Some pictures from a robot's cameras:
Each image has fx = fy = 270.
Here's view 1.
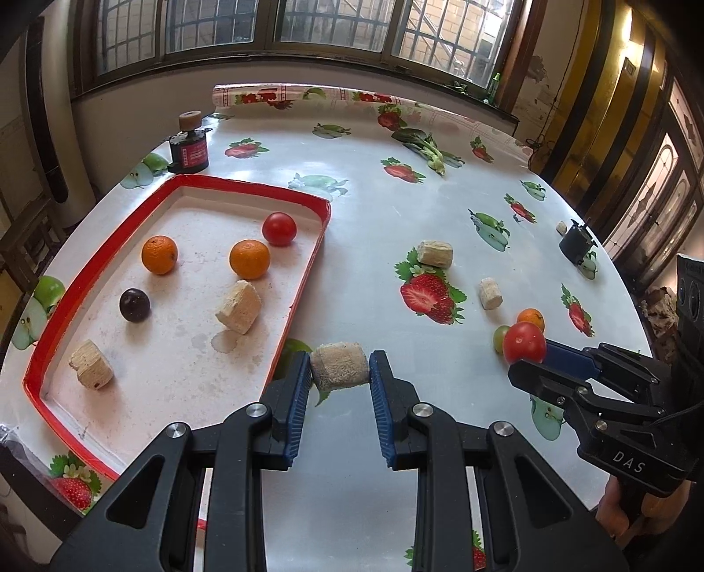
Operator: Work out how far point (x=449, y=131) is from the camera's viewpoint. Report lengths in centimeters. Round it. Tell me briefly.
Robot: Around 58 centimetres.
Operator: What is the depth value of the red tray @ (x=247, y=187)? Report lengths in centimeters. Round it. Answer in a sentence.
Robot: It's 28 centimetres away.
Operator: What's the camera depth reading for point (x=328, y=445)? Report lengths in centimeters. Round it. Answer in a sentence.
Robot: The depth is 16 centimetres.
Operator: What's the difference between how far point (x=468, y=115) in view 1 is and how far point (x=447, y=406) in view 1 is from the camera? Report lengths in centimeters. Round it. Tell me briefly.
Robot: About 90 centimetres further away.
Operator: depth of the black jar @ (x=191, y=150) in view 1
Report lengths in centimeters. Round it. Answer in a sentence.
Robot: It's about 31 centimetres away.
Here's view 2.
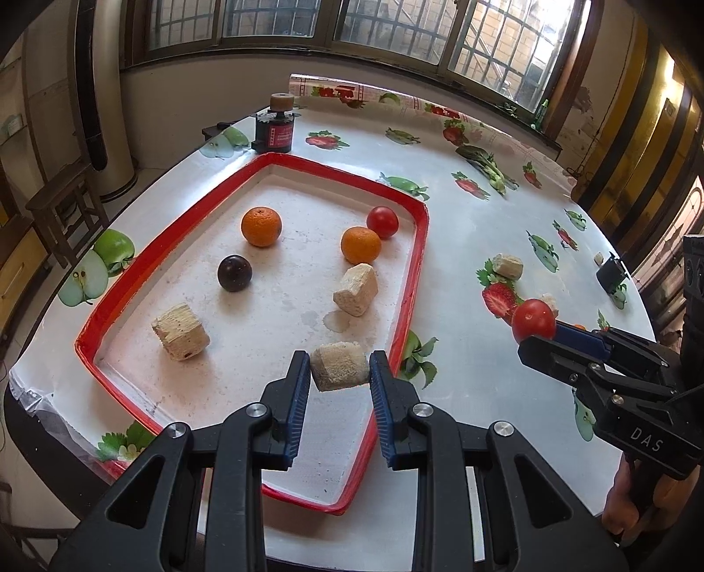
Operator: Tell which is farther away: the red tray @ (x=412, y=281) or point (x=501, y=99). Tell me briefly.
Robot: Probably point (x=501, y=99).
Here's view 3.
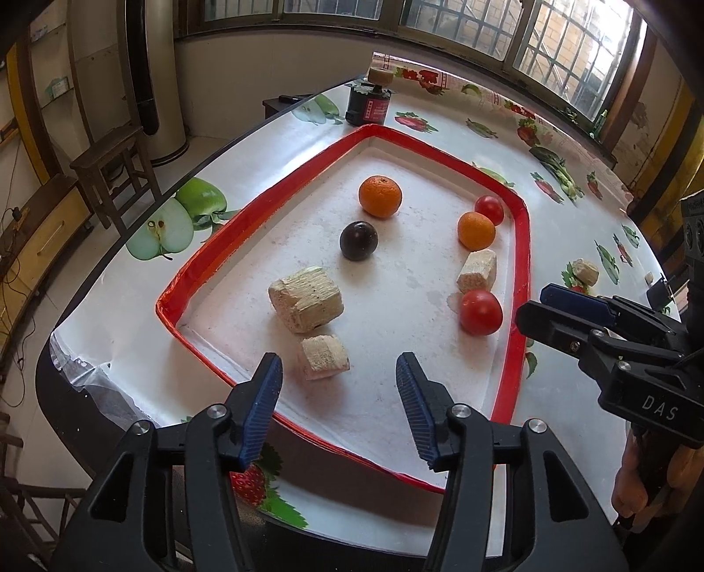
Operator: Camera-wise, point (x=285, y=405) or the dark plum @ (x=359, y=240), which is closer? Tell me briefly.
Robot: point (x=285, y=405)
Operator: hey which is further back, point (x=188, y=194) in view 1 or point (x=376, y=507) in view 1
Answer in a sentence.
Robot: Point (x=188, y=194) in view 1 is further away.
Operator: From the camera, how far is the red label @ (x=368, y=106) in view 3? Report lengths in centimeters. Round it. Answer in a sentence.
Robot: It's 31 centimetres away.
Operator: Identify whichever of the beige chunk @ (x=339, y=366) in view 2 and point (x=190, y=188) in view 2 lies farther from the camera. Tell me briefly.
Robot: Looks like point (x=190, y=188) in view 2.
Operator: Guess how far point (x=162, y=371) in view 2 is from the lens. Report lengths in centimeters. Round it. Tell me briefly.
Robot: Roughly 15 centimetres from the viewpoint.
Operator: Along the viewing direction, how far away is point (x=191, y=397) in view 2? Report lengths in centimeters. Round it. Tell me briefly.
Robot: Approximately 15 centimetres.
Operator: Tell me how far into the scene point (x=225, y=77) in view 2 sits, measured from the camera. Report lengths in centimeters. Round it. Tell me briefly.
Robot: Looks like 106 centimetres.
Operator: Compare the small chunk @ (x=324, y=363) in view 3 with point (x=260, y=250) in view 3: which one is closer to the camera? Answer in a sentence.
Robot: It's the small chunk @ (x=324, y=363) in view 3.
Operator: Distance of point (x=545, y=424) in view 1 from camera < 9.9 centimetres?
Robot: No.
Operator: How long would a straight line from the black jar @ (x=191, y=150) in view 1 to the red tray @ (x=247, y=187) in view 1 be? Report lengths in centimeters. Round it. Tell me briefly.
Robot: Around 14 centimetres, point to point.
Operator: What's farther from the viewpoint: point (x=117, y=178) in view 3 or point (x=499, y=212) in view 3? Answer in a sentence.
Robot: I think point (x=117, y=178) in view 3.
